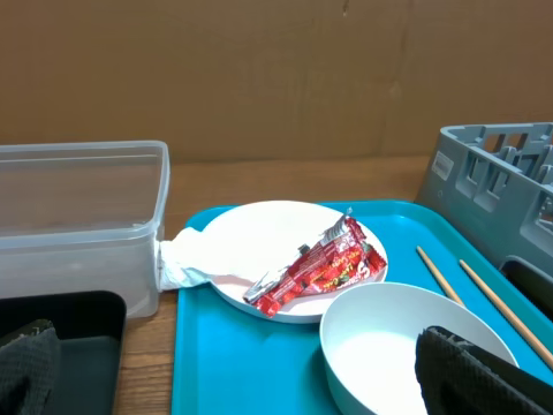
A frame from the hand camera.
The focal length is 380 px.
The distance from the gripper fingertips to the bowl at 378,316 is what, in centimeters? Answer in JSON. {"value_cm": 22.6}
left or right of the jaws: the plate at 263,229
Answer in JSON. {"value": "right"}
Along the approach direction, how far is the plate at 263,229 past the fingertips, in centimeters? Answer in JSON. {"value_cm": 30.3}
